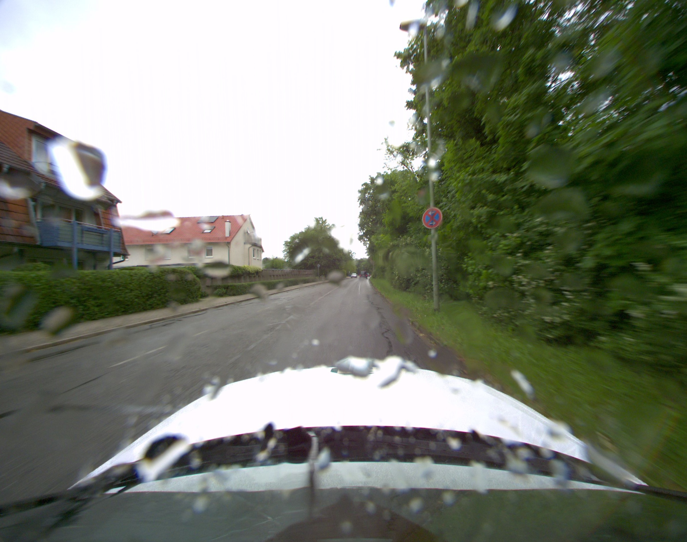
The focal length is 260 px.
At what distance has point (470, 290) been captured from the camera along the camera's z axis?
5856 mm

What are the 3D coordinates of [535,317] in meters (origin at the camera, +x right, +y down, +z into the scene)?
(3.06, 0.77, 4.21)

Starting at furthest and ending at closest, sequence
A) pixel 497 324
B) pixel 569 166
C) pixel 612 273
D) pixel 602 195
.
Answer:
1. pixel 497 324
2. pixel 602 195
3. pixel 612 273
4. pixel 569 166

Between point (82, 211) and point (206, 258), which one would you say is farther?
point (206, 258)

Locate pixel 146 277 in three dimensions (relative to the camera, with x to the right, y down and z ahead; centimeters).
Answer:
(-939, 36, 1197)

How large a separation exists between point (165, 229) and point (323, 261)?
28.3 metres

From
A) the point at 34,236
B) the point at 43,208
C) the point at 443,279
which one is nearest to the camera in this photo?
the point at 443,279

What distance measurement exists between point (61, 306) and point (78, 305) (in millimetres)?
577

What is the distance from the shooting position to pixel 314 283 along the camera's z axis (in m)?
36.9

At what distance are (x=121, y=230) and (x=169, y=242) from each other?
1696 cm

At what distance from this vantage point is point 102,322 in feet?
29.4

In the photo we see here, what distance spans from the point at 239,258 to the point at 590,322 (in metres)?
34.3

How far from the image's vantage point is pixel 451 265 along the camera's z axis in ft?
28.1

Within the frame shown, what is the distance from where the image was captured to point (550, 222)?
4.10 meters

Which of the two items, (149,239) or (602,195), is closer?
(602,195)

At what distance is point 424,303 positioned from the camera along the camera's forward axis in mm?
8537

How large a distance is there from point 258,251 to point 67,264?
23688 mm

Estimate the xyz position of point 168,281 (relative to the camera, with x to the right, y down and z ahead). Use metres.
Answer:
(-8.93, 0.58, 12.75)

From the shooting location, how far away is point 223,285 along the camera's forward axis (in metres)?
18.2

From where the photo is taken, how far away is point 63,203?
1278 cm

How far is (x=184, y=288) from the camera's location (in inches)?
542

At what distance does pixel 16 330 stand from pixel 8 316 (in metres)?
0.45

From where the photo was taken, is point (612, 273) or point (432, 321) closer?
point (612, 273)
